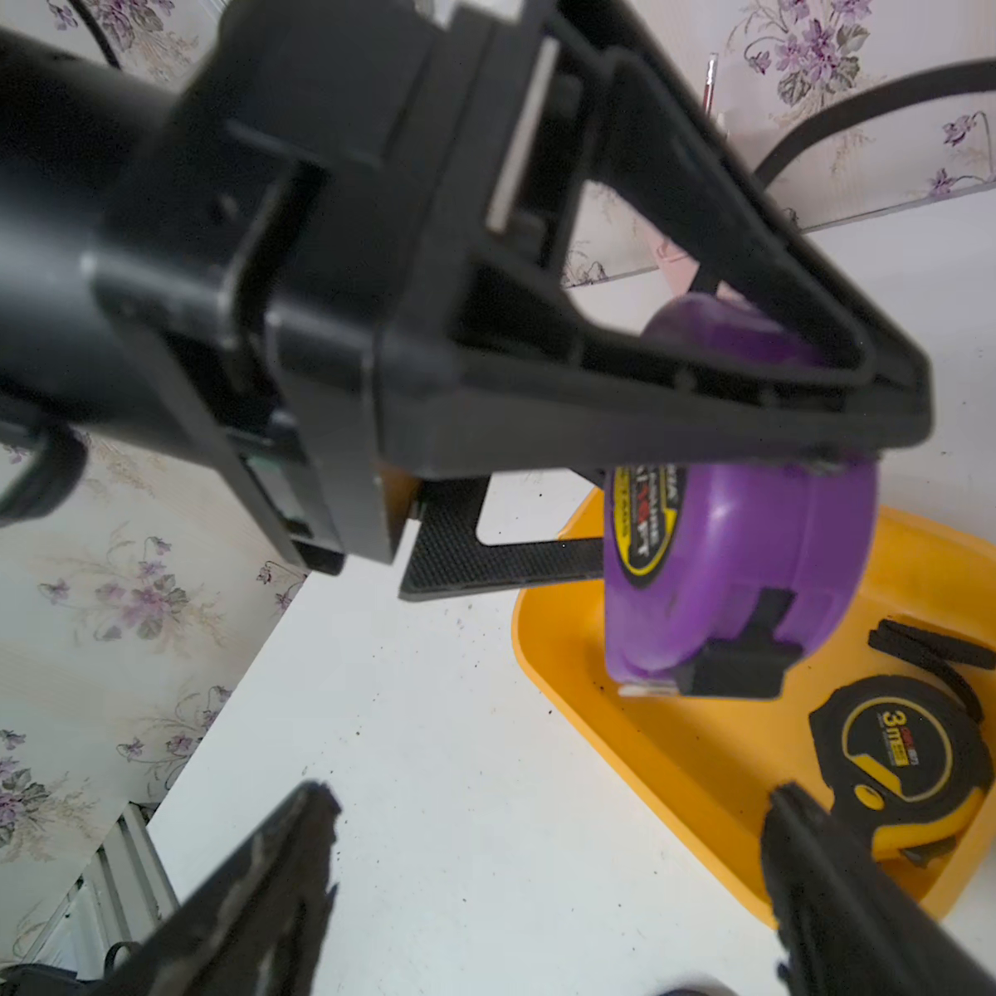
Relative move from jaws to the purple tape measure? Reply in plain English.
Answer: Using the gripper's own axes, the move from the fingertips to the purple tape measure is 3.0 cm right, 4.3 cm up and 1.2 cm forward.
